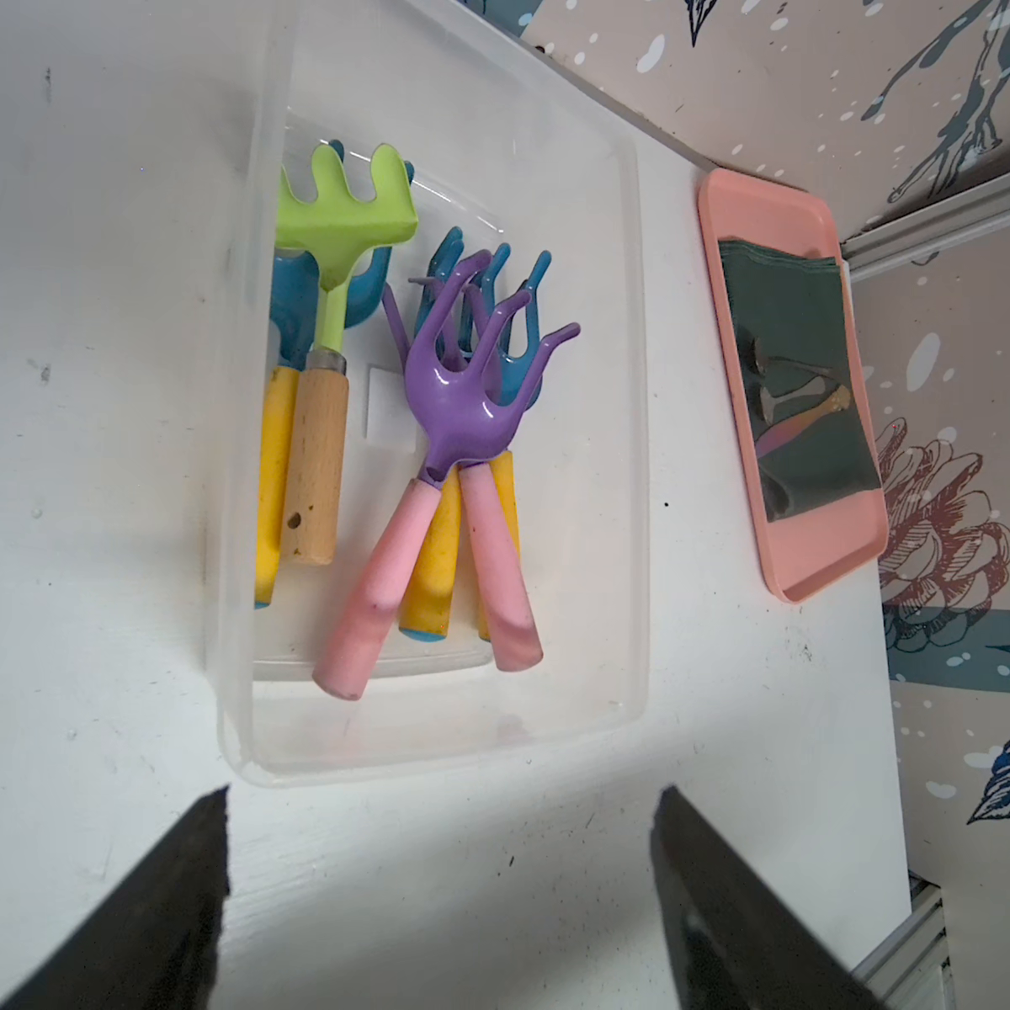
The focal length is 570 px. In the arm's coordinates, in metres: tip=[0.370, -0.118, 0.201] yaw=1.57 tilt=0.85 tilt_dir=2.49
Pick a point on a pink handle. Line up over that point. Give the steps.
Pink handle: at (353, 650)
Spot straight below the gripper: (196, 681)
Offset right in the image ~ 0.060 m
Offset up in the image ~ 0.012 m
Image right, in the arm's axes = (cos(yaw), sin(yaw)) = (cos(1.57), sin(1.57)) = (0.001, 1.000)
Image up, in the arm's axes = (-sin(yaw), cos(yaw)) = (-1.000, 0.001)
Move = offset right * image right + offset up * image up = 0.060 * (0.001, 1.000) + 0.012 * (-1.000, 0.001) = (-0.012, 0.060) m
Target = tip + move = (0.370, -0.118) + (-0.012, 0.060) = (0.358, -0.058) m
Length of the move = sqrt((-0.012)**2 + 0.060**2) = 0.061 m
Lined up before moving (within 0.02 m)? 0.061 >= 0.02, so no
